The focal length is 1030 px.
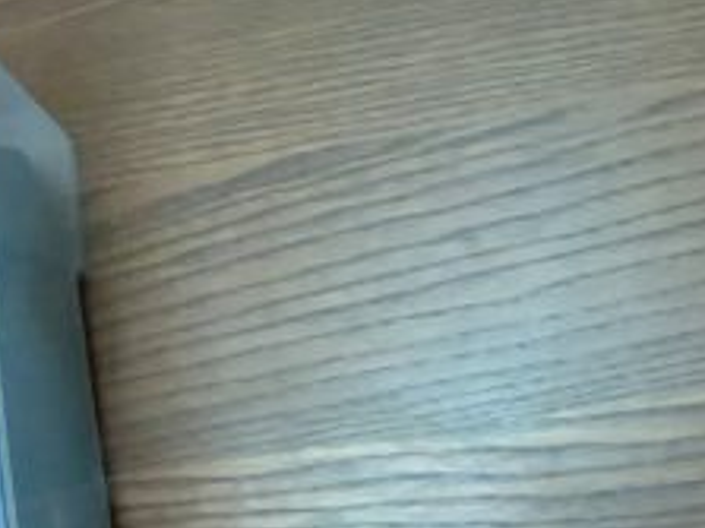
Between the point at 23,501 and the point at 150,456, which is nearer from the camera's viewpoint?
the point at 23,501

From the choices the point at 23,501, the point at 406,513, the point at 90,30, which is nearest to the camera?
the point at 23,501

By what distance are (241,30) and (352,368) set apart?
155 millimetres

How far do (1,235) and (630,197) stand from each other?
0.232 meters

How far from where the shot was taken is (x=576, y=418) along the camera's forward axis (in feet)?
1.266

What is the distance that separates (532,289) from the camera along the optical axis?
399mm

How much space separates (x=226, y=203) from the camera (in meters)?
0.430

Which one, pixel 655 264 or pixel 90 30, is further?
pixel 90 30

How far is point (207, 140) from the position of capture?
0.437 m

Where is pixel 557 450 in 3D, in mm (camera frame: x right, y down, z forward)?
(78, 70, 385)

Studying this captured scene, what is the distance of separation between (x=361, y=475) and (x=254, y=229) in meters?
0.109

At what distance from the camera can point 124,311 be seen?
0.428 metres

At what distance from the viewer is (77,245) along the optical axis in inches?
17.06

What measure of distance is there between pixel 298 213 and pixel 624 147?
13.4cm

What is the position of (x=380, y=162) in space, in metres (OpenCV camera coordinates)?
(0.012, -0.042, 0.421)

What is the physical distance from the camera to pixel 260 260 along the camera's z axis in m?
0.422

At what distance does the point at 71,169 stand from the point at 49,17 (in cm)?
7.6

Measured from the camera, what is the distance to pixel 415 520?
0.389 meters

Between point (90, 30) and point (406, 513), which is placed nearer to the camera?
point (406, 513)

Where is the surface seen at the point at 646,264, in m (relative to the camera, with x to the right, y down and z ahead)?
(0.114, 0.000, 0.393)

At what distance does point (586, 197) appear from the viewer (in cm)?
40.2

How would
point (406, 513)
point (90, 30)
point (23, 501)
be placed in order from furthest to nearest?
point (90, 30) > point (406, 513) > point (23, 501)
